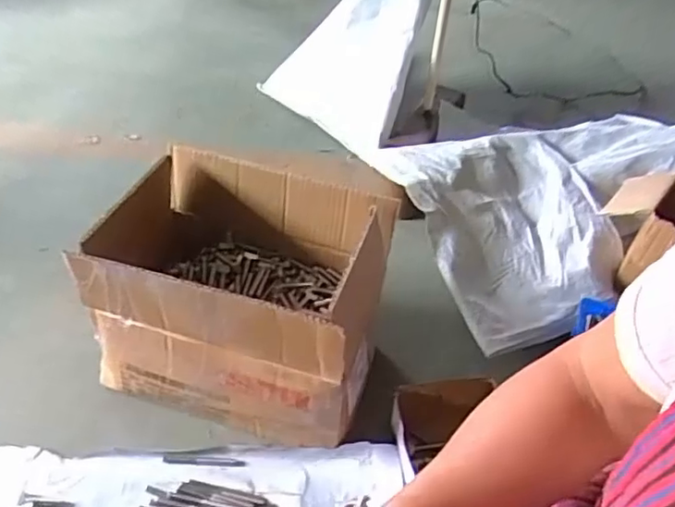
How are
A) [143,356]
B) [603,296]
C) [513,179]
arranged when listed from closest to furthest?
[143,356]
[603,296]
[513,179]

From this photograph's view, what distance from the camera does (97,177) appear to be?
1.196m

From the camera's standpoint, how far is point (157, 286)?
26.81 inches

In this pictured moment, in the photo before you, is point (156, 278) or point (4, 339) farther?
point (4, 339)

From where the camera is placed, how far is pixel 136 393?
844mm

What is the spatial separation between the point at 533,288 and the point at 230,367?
544 millimetres

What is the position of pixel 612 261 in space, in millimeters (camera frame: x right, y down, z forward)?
(494, 14, 1108)

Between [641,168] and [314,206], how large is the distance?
2.403 feet

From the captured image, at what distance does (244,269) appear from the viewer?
2.969 ft

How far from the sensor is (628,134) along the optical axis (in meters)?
1.362

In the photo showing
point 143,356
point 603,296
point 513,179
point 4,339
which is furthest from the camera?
point 513,179

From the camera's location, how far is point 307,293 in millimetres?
886

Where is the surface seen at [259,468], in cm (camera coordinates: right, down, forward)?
(-10.2, 28.1, 80.5)

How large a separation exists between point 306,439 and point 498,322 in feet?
1.180

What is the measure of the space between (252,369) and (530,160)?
0.776 m

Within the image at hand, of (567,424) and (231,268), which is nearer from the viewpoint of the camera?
(567,424)

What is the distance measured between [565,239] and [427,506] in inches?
33.91

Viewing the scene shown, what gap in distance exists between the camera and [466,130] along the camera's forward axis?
4.855 feet

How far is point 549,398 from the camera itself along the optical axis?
38.0 cm

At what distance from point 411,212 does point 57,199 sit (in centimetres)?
69.3

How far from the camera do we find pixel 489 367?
100.3cm

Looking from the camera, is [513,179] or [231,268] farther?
[513,179]

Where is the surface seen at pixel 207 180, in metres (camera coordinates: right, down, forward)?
(-0.184, -0.103, 0.873)
